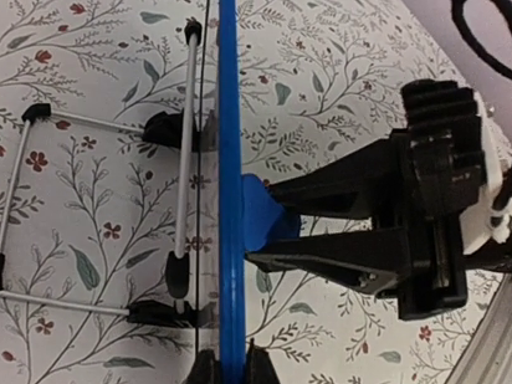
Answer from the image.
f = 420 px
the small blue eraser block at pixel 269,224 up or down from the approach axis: down
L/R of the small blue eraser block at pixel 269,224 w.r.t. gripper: right
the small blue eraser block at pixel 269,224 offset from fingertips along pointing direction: 10.9 centimeters
